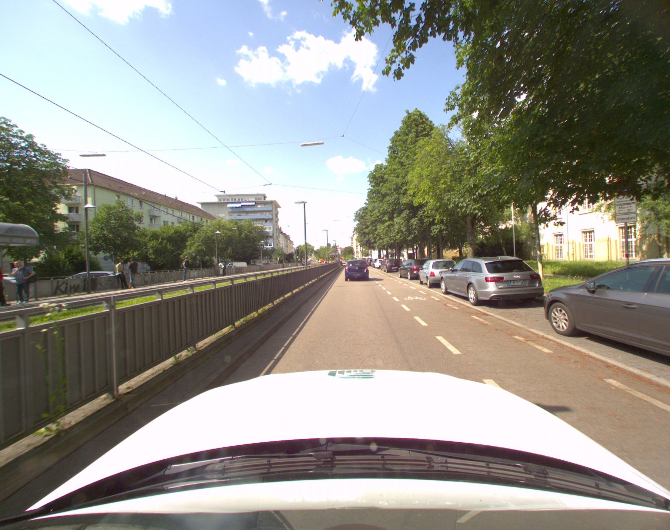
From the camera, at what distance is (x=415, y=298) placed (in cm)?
1097

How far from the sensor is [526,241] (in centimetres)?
4048

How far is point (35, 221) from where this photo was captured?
25.7 metres

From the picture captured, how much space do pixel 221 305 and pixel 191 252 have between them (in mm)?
43062

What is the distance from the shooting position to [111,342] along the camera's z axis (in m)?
2.88

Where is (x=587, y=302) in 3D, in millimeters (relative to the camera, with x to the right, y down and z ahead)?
(4233, 626, 4747)

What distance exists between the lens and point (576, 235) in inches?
1231

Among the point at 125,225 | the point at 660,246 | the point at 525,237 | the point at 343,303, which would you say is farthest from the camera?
the point at 525,237

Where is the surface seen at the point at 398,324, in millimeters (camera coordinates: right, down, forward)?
(1474, 1347, 6734)

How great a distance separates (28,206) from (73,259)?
9138 mm

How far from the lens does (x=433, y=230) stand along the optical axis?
23691 mm

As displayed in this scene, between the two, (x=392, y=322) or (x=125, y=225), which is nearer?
(x=392, y=322)

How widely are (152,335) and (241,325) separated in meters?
2.45

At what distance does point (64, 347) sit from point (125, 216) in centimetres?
3380

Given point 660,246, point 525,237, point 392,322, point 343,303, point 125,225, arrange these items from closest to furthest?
1. point 392,322
2. point 343,303
3. point 660,246
4. point 125,225
5. point 525,237

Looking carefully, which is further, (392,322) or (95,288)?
(95,288)

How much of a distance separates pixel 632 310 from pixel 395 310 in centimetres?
528

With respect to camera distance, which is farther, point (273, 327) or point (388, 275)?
point (388, 275)

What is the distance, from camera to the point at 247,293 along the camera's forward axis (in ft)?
21.6

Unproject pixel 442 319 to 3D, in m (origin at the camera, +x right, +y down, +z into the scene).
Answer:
(2.68, 1.33, 7.19)

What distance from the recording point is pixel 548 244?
35954mm

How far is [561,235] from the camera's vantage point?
34.3 m

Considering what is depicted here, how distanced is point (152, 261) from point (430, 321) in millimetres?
48873
